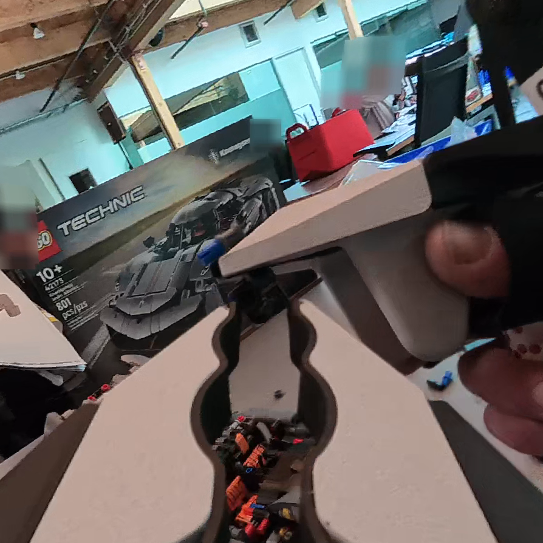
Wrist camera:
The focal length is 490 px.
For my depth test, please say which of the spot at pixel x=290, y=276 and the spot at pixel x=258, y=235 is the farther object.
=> the spot at pixel x=290, y=276
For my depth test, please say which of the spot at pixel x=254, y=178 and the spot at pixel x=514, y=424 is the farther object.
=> the spot at pixel x=254, y=178
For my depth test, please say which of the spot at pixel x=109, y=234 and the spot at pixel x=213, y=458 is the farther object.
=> the spot at pixel x=109, y=234
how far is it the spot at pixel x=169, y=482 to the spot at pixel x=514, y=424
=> approximately 0.151 meters
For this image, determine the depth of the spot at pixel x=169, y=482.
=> approximately 0.072 meters
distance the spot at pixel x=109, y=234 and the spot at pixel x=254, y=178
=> approximately 0.234 meters
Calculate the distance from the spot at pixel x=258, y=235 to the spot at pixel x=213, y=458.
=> approximately 0.086 meters
